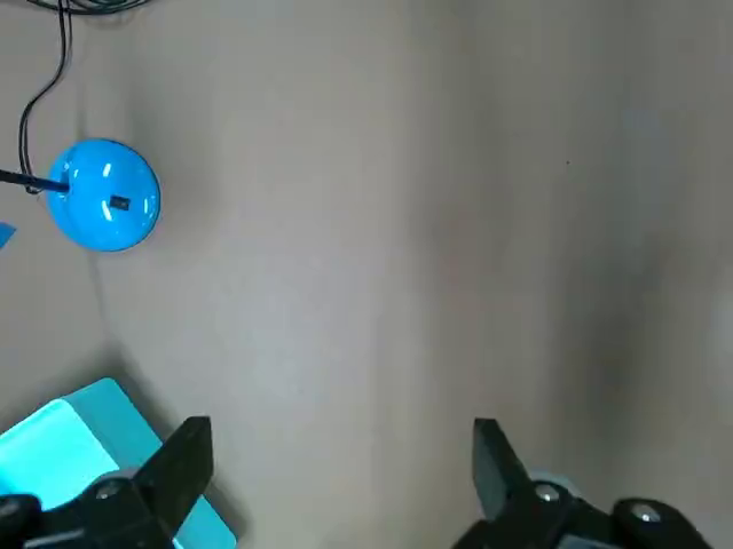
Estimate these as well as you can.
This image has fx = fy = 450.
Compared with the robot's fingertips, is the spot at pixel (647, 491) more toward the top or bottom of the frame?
bottom

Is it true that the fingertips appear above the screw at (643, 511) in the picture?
yes

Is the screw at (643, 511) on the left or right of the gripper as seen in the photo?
right

